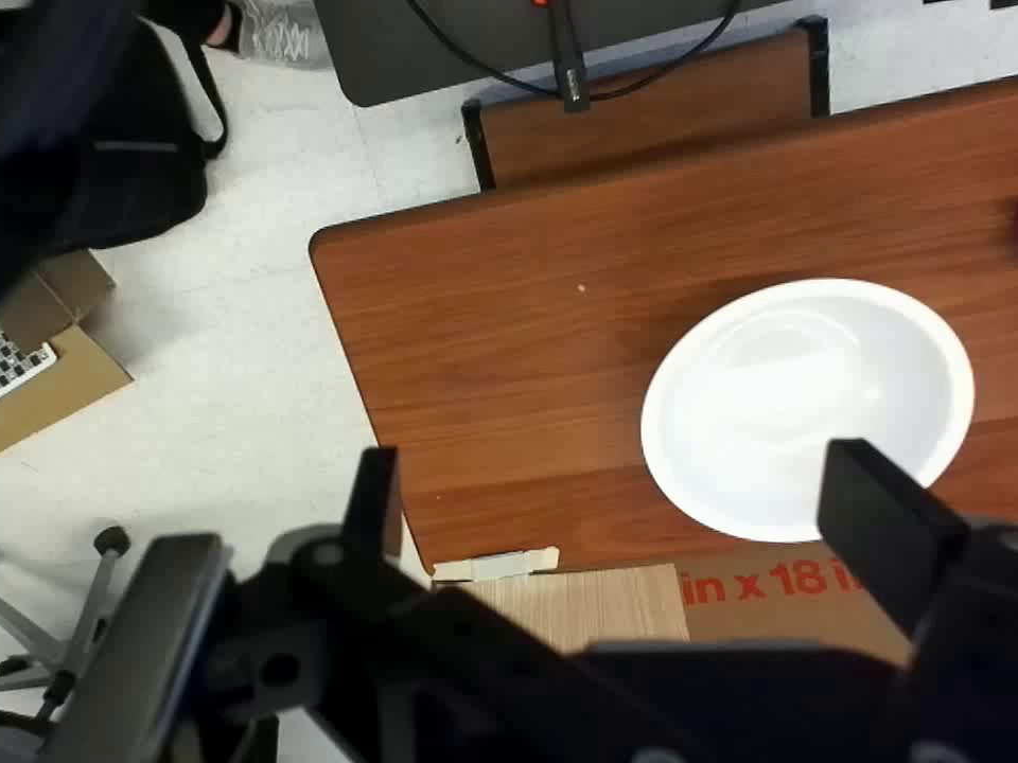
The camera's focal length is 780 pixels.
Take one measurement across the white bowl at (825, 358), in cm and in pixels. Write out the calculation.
Actual span: about 21.1 cm
Opposite edges: (655, 478), (953, 334)
Apparent span = sqrt((953 - 655)^2 + (478 - 334)^2) = 331 px
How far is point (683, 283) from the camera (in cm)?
56.2
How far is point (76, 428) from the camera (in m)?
1.319
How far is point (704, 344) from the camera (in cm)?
52.5
